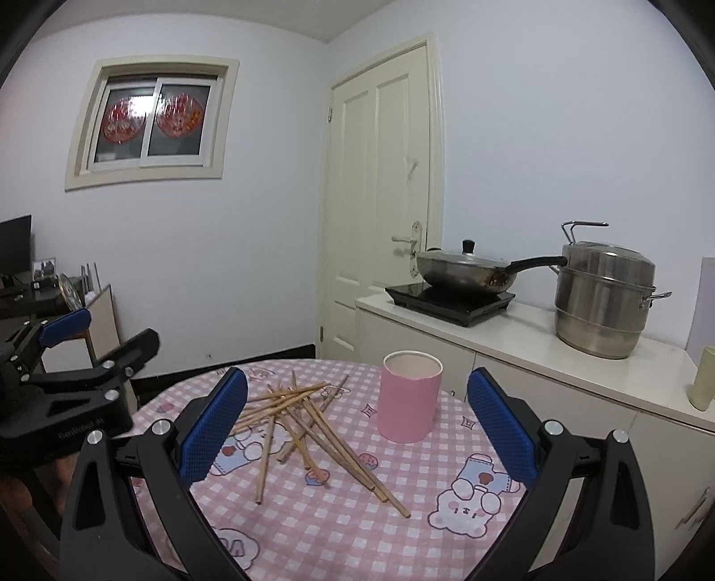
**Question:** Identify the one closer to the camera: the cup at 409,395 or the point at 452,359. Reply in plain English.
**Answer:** Of the point at 452,359 and the cup at 409,395, the one nearer the lens is the cup at 409,395.

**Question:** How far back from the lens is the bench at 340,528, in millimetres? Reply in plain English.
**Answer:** From where the picture was taken, the bench at 340,528 is about 198 mm away.

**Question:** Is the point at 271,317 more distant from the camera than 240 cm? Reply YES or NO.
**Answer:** NO

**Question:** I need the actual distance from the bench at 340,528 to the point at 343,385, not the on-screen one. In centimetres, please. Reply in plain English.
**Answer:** distance from the bench at 340,528 to the point at 343,385 is roughly 28.7 cm

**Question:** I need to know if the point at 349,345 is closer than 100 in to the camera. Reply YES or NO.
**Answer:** YES

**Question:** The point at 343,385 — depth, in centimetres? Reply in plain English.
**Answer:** Looking through the camera, the point at 343,385 is about 47.7 cm away.

